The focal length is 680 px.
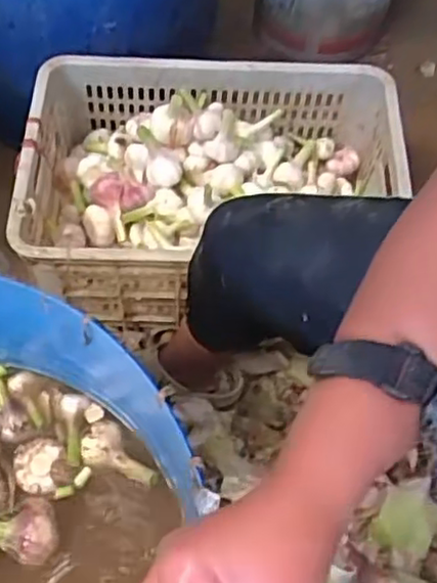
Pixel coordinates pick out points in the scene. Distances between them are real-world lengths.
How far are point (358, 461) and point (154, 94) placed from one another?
2.916 feet

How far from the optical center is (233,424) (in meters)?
0.997

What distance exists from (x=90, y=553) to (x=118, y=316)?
400 mm

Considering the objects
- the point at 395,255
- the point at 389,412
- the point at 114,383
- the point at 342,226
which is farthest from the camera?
the point at 114,383

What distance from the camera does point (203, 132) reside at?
3.456ft

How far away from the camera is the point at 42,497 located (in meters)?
0.793

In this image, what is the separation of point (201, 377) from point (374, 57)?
822 mm

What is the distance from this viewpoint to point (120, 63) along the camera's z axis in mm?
1052

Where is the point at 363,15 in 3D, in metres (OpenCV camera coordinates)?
(0.273, -0.522, 1.322)

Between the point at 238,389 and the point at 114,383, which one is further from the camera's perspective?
the point at 238,389

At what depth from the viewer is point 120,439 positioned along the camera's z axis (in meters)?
0.832

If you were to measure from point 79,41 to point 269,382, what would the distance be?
2.067 ft

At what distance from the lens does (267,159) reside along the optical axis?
108.7cm

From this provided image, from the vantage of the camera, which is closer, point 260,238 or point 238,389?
point 260,238

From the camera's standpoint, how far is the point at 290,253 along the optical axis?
2.173 ft

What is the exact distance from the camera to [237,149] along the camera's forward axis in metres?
1.047

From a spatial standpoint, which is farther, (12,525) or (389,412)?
(12,525)

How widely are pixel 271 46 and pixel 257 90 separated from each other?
39.4 centimetres

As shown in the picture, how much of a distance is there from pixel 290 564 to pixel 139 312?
2.529 feet

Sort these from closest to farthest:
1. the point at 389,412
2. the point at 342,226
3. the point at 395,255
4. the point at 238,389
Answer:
1. the point at 389,412
2. the point at 395,255
3. the point at 342,226
4. the point at 238,389

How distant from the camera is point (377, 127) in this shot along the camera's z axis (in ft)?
3.500

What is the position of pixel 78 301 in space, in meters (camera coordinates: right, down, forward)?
(-0.212, 0.015, 1.019)

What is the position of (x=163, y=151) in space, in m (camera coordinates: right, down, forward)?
(-0.085, -0.213, 1.043)
